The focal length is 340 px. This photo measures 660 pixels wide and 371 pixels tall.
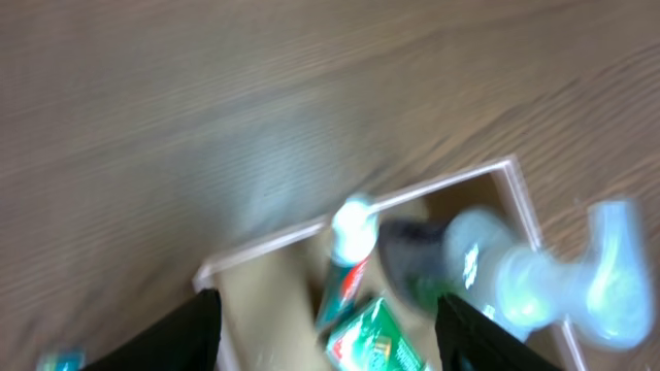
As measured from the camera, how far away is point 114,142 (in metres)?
0.237

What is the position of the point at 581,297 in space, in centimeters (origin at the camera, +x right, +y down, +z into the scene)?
(9.8, 4.4, 13.1)

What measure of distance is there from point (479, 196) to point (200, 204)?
19.8 cm

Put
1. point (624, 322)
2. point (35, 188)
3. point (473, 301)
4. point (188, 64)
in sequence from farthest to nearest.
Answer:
1. point (188, 64)
2. point (35, 188)
3. point (473, 301)
4. point (624, 322)

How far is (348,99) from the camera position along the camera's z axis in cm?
29.3

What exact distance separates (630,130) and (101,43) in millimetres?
545

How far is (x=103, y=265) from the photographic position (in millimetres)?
225

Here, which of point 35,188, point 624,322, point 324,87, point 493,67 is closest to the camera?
point 624,322

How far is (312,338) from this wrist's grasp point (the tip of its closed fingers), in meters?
0.183

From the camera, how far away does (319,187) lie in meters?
0.275

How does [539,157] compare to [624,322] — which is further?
[539,157]

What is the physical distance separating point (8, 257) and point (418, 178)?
0.302 meters

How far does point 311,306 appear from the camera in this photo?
26.1 centimetres

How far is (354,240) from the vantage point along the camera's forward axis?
6.20 inches

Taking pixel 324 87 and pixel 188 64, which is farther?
pixel 324 87

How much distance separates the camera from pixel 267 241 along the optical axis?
0.258 metres

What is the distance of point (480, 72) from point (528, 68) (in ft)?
0.216

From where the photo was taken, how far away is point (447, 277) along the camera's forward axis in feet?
0.621

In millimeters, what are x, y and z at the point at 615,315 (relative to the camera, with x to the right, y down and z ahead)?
(109, 50, 127)

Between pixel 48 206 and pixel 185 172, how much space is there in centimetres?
8.7

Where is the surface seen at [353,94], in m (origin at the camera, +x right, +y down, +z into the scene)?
(0.019, -0.081, 0.295)

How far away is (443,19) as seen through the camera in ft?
1.100

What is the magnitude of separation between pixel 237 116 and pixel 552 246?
327 mm

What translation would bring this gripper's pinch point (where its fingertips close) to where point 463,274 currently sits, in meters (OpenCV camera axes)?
(0.072, 0.014, 0.085)

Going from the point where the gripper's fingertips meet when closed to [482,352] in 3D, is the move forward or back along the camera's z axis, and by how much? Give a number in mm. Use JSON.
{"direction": "back", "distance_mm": 28}

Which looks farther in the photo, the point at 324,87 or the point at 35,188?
the point at 324,87

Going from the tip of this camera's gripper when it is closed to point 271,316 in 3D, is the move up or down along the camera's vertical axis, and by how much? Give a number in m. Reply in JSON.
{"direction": "down", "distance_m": 0.065}
